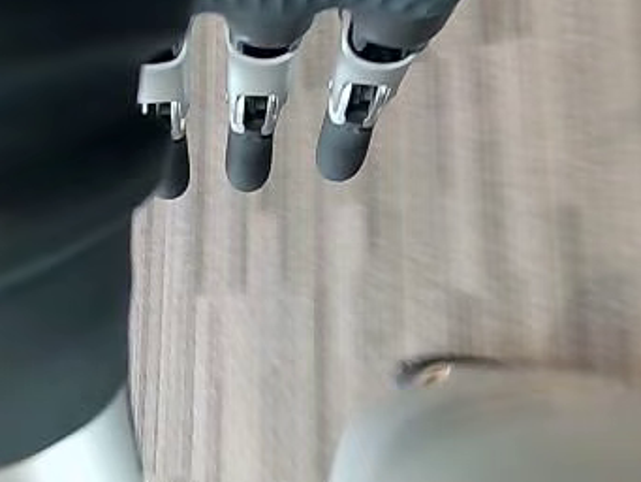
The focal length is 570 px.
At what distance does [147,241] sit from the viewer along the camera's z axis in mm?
796

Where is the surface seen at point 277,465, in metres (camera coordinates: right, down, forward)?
(-0.053, 0.267, 0.680)

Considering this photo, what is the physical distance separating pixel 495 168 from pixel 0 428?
604 mm

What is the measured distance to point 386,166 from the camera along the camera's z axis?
2.173 feet

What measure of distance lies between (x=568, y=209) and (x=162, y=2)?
58.7 cm

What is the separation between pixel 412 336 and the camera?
0.63m

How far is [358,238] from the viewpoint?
0.67 metres

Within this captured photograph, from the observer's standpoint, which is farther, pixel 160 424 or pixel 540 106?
pixel 160 424

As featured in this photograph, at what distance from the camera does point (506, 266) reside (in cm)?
60.7

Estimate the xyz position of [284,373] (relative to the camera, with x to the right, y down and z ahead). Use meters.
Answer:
(-0.044, 0.160, 0.688)

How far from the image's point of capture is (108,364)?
71mm

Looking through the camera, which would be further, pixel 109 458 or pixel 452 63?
pixel 452 63

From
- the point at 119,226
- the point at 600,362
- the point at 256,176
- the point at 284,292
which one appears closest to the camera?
the point at 119,226

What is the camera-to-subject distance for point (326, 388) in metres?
0.67

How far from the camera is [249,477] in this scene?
0.69 meters

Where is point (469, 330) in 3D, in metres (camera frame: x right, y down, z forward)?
(0.146, 0.090, 0.613)

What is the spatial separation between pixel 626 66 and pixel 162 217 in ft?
1.83

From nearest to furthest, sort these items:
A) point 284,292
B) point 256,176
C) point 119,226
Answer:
point 119,226 < point 256,176 < point 284,292

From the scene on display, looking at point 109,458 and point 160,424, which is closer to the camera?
point 109,458

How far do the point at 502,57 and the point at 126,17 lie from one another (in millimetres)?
628

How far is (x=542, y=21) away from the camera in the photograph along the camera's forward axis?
61.7 centimetres

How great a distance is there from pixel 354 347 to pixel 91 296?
1.982 ft

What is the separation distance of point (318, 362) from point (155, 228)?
30.8cm
